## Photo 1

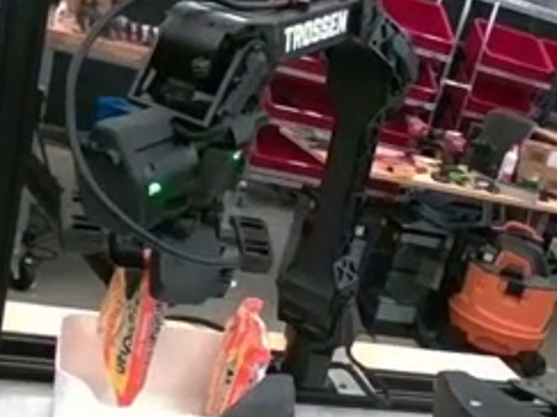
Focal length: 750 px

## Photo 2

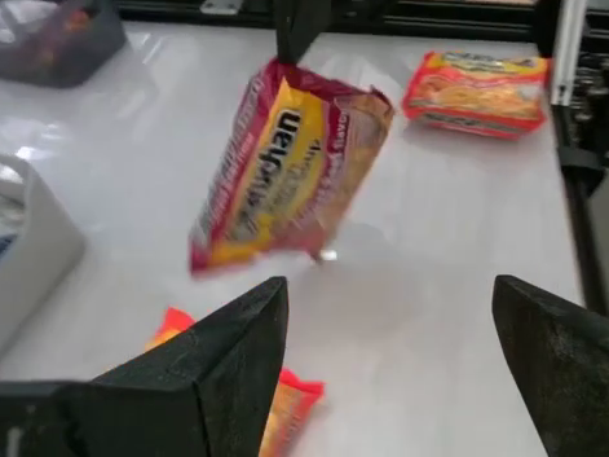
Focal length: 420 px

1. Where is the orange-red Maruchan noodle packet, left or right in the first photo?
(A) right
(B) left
B
